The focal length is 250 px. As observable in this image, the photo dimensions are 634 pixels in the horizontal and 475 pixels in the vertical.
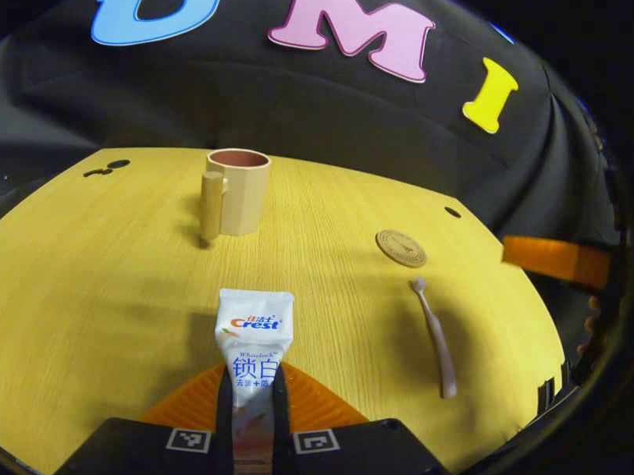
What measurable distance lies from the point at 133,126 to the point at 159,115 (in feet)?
0.257

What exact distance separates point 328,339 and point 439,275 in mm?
236

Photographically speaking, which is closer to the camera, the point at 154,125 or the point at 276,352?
the point at 276,352

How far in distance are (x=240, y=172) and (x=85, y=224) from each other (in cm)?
23.3

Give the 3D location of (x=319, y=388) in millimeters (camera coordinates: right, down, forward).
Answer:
(6, 82, 101)

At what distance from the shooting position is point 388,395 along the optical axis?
0.572 feet

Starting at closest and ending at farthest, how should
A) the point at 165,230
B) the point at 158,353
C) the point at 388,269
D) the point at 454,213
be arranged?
the point at 158,353 < the point at 165,230 < the point at 388,269 < the point at 454,213

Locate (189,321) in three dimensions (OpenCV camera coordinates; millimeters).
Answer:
(-107, 82, 182)

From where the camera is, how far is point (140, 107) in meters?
0.393

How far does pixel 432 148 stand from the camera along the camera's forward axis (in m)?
0.594

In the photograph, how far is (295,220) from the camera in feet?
1.213

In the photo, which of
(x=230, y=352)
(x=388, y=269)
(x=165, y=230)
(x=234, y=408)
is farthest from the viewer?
(x=388, y=269)

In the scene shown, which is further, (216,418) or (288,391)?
(288,391)

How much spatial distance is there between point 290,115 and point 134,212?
398mm

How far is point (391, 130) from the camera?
548mm

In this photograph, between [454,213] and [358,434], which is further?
[454,213]

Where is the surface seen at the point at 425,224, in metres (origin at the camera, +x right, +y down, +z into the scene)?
(0.232, -0.035, 0.499)

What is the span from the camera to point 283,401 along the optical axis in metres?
0.086

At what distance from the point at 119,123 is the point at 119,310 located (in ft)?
1.787

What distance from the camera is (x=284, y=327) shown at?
12.8 centimetres

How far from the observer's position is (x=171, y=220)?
290 mm

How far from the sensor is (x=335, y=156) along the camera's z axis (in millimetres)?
598

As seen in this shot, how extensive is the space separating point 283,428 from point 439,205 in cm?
69.8
